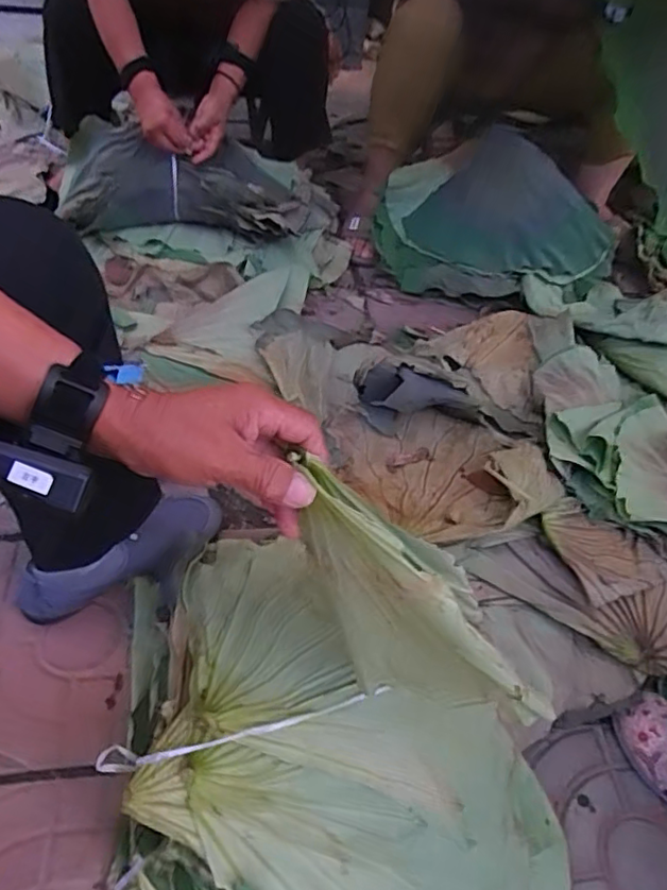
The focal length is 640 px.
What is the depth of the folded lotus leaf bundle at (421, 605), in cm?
48.3
